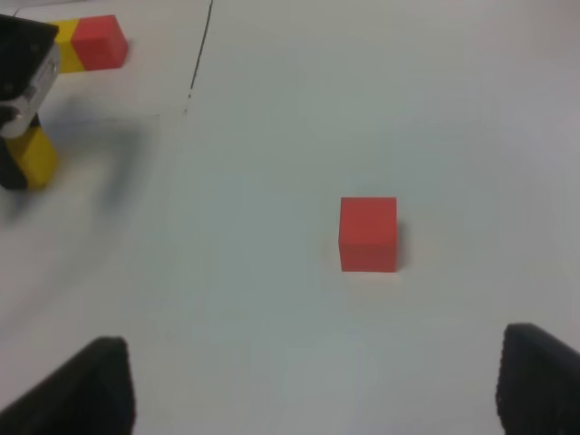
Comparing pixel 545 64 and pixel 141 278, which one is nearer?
pixel 141 278

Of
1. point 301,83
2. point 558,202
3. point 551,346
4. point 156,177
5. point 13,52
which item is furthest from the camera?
point 301,83

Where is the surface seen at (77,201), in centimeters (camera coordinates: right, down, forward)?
(-18.5, -1.4, 48.0)

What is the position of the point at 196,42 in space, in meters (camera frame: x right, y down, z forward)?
(-0.105, -0.193, 0.609)

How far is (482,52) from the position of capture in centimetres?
54.6

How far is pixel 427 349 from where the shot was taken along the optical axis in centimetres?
36.3

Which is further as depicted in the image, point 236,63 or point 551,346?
point 236,63

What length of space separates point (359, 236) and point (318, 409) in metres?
0.115

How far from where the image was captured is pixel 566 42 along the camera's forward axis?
54.2 centimetres

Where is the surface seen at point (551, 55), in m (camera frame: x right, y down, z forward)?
(0.248, -0.155, 0.532)

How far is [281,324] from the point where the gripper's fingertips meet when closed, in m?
0.269

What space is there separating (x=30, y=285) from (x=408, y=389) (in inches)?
11.45

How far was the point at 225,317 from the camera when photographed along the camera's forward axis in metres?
0.394

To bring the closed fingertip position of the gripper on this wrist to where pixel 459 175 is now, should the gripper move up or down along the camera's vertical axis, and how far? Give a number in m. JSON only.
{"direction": "up", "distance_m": 0.065}

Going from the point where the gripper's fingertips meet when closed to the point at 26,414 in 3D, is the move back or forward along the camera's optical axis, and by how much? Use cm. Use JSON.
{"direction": "back", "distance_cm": 3.4}

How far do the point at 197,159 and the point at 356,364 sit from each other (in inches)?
9.38

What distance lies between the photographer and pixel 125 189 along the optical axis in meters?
0.482

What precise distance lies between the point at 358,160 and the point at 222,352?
0.657ft

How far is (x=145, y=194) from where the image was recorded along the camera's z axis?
477mm

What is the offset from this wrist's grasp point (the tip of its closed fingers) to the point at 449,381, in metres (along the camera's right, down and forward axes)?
(0.096, 0.072, 0.229)

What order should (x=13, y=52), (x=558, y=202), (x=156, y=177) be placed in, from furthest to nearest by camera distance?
(x=156, y=177) > (x=558, y=202) > (x=13, y=52)

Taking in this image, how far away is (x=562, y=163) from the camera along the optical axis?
0.448 metres

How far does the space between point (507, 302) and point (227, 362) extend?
193 millimetres

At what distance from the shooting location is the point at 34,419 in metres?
0.085

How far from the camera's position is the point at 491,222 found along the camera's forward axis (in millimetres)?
420

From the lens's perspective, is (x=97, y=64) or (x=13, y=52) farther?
(x=97, y=64)

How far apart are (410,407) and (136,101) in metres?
0.392
